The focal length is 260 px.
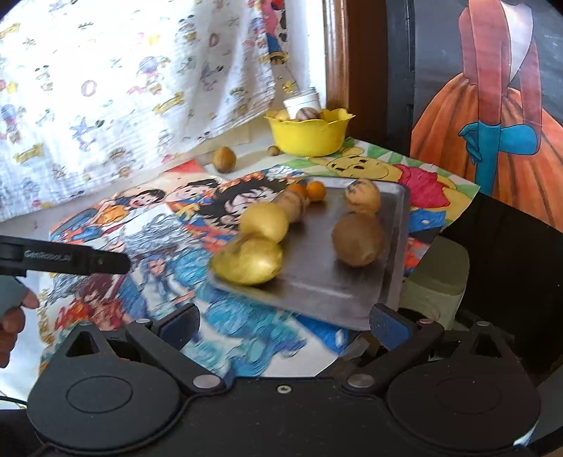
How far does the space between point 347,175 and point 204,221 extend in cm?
29.1

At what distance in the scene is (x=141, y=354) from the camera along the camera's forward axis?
0.070m

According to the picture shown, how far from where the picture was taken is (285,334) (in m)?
0.213

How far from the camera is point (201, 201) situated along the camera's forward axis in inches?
17.32

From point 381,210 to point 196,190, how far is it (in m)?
0.342

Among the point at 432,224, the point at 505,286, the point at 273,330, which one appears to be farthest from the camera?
the point at 505,286

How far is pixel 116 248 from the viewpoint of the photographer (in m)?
0.336

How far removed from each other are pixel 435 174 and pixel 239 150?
47.8cm

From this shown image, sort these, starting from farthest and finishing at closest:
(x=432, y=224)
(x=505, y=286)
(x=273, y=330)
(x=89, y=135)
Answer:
1. (x=505, y=286)
2. (x=89, y=135)
3. (x=432, y=224)
4. (x=273, y=330)

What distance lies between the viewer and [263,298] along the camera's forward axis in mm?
241

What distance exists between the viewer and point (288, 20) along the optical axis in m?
0.526

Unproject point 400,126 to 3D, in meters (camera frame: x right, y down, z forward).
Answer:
(0.381, -0.384, 0.745)

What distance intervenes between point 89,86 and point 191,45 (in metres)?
0.216

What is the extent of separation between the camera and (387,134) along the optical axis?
0.798 m

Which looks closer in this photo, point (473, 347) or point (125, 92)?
point (473, 347)

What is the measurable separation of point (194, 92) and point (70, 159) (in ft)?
0.944

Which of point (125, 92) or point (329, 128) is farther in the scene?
point (329, 128)

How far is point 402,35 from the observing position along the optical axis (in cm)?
55.7

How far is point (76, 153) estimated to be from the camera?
0.355 meters

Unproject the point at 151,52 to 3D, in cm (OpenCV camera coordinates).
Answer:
(-25.2, -36.2, 35.2)

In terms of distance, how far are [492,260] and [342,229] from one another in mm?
759

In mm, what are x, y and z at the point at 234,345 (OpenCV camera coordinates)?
(-42, 88, 208)
